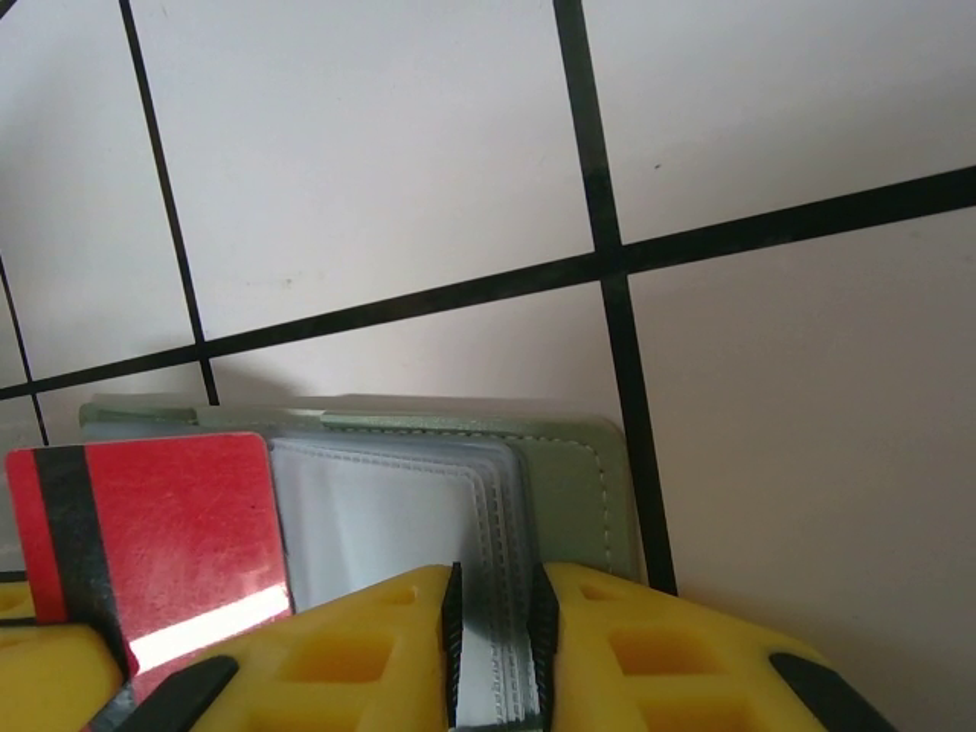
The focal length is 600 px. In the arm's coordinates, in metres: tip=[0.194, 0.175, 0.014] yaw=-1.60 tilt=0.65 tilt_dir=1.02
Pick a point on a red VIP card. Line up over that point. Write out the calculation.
Red VIP card: at (150, 537)
Going straight down, the gripper lands at: (506, 590)
Gap right in the picture ≈ -0.069 m
Gap up in the picture ≈ 0.000 m
Picture right, in the arm's axes = (cos(yaw), sin(yaw)) = (cos(-1.60), sin(-1.60)) = (-0.029, -1.000)
Picture up, in the arm's axes = (-sin(yaw), cos(yaw)) = (1.000, -0.029)
Move = gap right · picture right + gap up · picture up = -0.069 · (-0.029, -1.000) + 0.000 · (1.000, -0.029) = (0.002, 0.069) m
Goal = tip + move = (0.194, 0.175) + (0.002, 0.069) = (0.196, 0.244) m
Distance to move = √(0.002² + 0.069²) = 0.069 m
Lined up before moving (within 0.02 m)? 0.069 ≥ 0.02, so no
